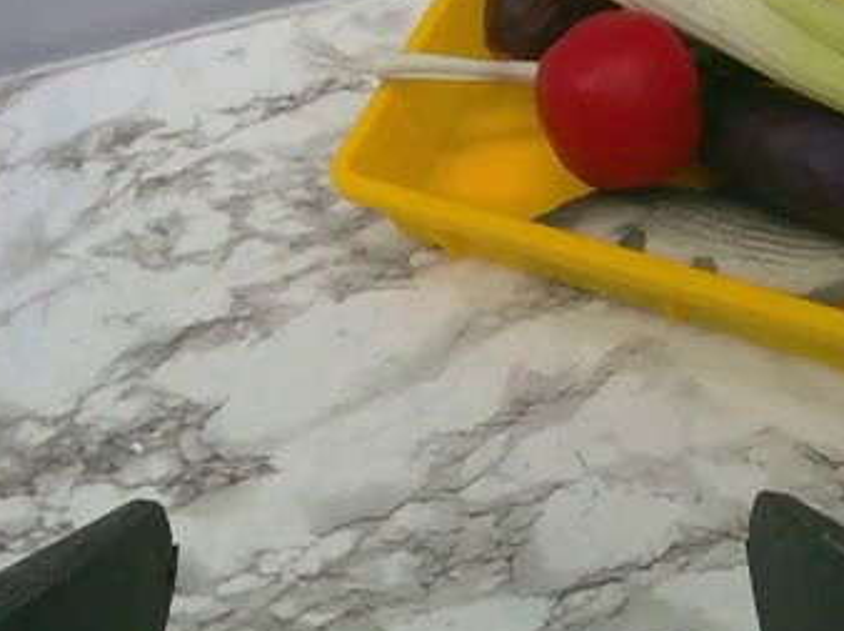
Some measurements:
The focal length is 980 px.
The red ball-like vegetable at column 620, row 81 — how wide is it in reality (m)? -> Something like 0.070 metres.
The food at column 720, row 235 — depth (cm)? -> I'd estimate 44.4 centimetres.
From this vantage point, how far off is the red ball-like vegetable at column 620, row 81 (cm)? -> About 41.8 centimetres from the camera.
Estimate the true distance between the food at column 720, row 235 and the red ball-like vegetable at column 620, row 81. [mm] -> roughly 83 millimetres
